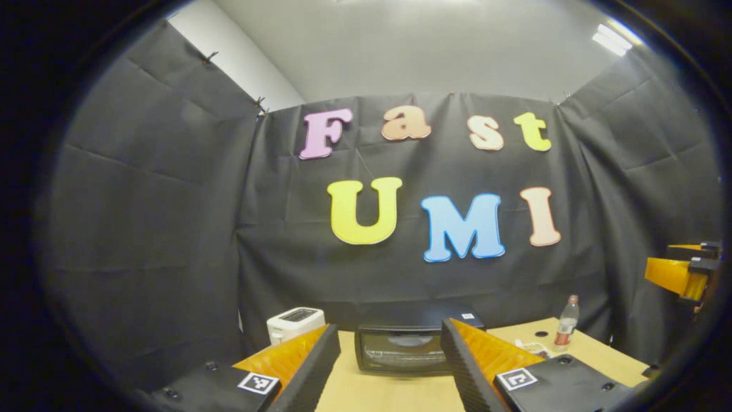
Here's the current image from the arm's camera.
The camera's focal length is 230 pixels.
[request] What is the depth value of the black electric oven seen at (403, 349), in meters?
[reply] Close to 0.519 m.
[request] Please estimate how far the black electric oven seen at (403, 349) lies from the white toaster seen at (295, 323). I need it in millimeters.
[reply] I'd say 355 mm.
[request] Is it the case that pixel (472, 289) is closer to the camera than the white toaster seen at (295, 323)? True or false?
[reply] False.
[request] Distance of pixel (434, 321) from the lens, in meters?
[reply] Its depth is about 0.548 m.
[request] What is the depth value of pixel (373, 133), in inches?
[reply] About 48.4 in.
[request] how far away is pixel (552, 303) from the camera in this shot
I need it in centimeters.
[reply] Pixel (552, 303) sits about 71.3 cm away.
